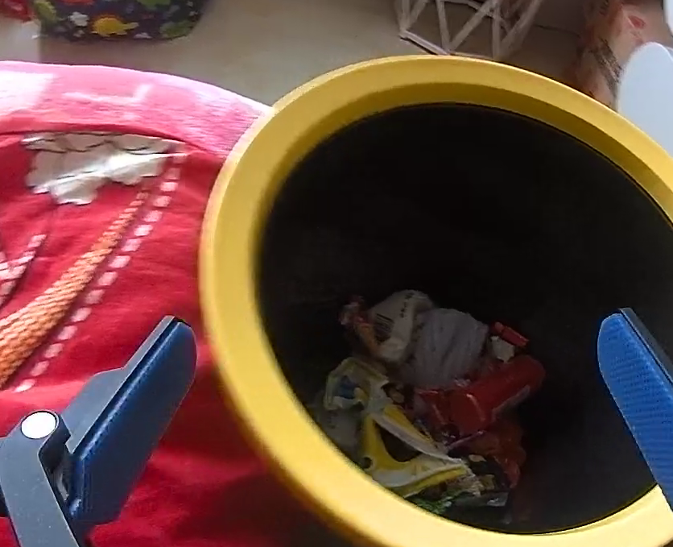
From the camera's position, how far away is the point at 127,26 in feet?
3.26

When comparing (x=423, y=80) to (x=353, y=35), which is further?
(x=353, y=35)

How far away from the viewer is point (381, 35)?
114.8 centimetres

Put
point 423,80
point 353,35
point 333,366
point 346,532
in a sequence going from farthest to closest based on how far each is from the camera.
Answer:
point 353,35 > point 333,366 > point 423,80 > point 346,532

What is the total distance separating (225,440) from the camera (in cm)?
19.5

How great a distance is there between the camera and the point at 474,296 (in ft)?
1.29

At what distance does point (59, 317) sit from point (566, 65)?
132.5cm

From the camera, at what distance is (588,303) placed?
0.32m

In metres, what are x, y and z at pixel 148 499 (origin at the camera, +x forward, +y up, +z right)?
(0.164, -0.087, -0.072)

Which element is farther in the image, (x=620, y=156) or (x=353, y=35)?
(x=353, y=35)

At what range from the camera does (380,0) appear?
4.015ft

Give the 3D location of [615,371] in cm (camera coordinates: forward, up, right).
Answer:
(9.8, -2.5, 6.2)

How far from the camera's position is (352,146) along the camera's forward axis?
26.0 cm

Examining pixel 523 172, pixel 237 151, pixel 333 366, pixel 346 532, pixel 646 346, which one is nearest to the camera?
pixel 646 346

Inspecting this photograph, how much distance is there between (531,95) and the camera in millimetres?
267

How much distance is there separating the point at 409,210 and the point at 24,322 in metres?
0.24

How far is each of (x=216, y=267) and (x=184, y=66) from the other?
3.365 ft

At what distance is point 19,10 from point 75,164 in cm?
136.0

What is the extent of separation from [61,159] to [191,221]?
0.258 feet

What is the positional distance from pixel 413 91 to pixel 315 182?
77 mm

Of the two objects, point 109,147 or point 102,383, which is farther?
point 109,147

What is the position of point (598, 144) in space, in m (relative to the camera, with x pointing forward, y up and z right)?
(0.266, 0.075, 0.160)

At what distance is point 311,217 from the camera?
262 millimetres
